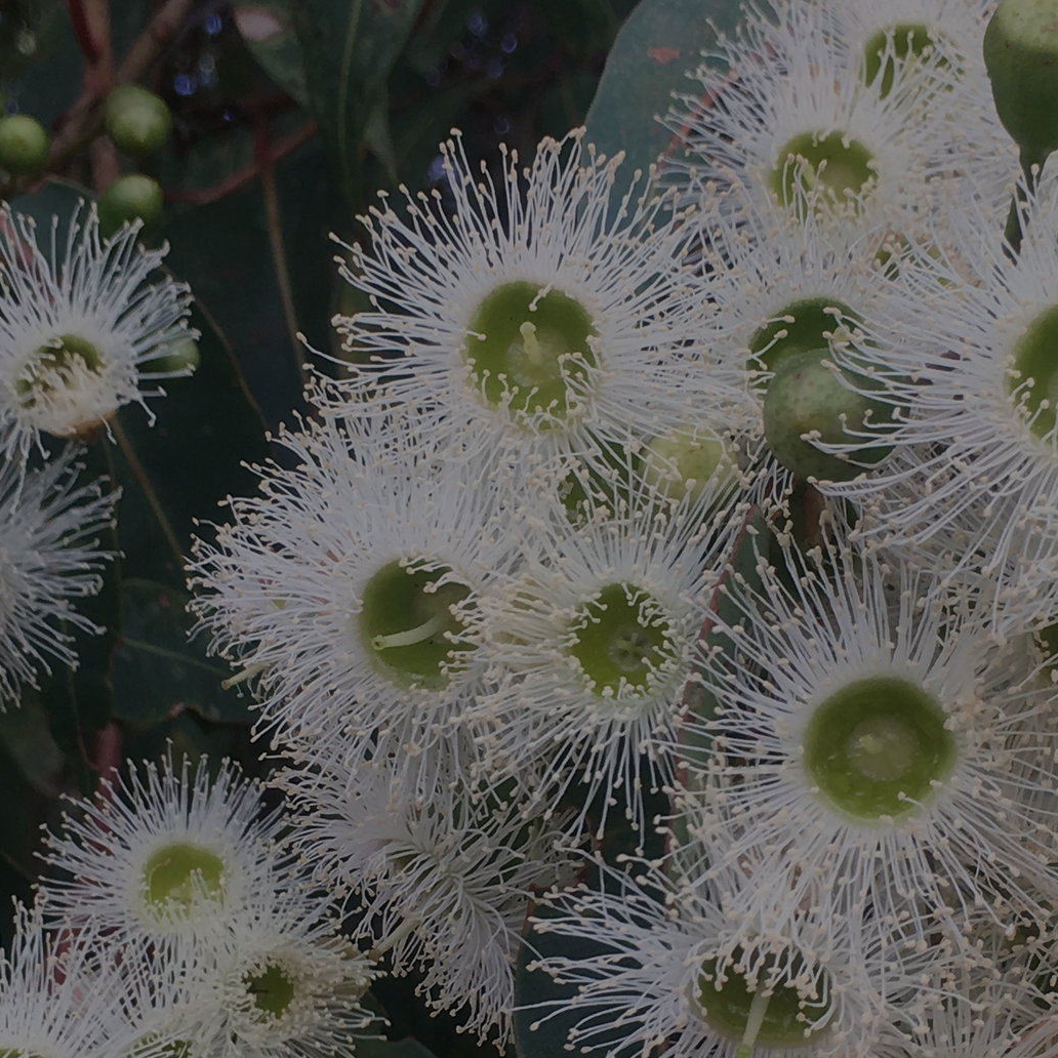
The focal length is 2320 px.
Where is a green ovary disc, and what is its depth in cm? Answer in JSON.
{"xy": [877, 749], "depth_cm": 17.3}
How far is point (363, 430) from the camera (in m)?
0.193
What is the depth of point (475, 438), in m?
0.185
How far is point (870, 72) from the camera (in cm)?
20.0
